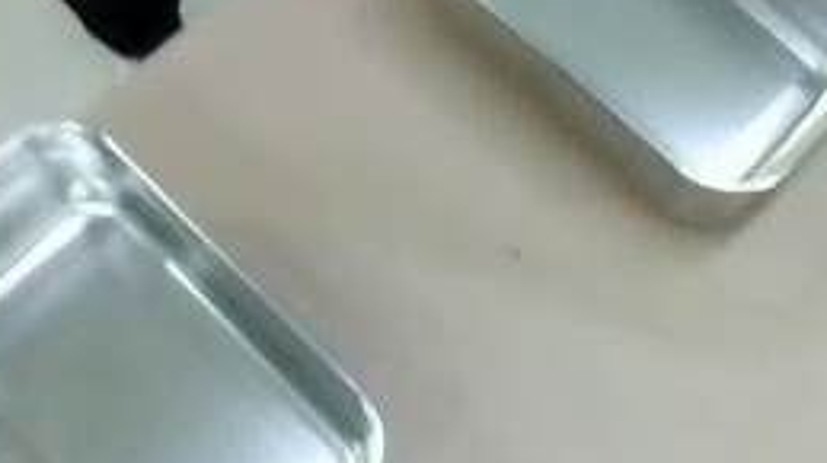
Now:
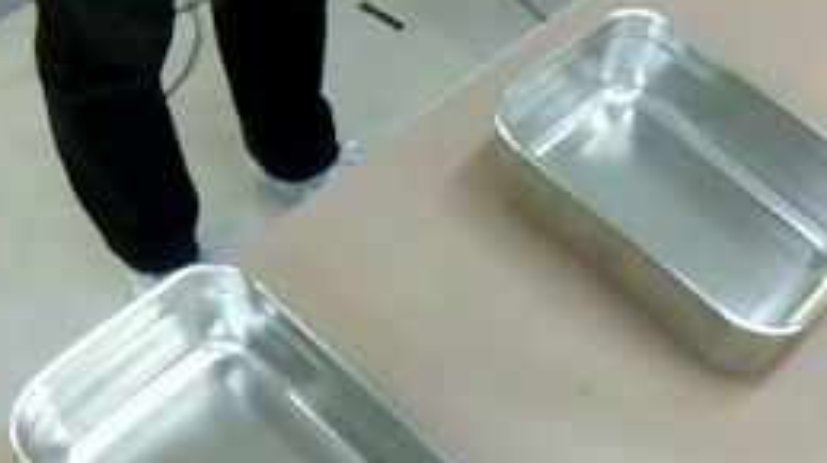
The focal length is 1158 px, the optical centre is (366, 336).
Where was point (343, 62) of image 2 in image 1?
out of view
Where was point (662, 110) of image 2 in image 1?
out of view
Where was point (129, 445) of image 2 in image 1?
out of view
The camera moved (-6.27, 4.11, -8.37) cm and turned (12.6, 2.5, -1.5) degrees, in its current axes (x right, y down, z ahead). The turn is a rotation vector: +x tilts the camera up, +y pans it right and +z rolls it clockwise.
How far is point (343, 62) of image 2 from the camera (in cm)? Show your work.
Match in image 1: out of view, so can't triangulate
Depth by eye ≈ 179.7 cm
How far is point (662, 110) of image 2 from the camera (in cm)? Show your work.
Match in image 1: out of view, so can't triangulate
Depth by eye ≈ 61.0 cm
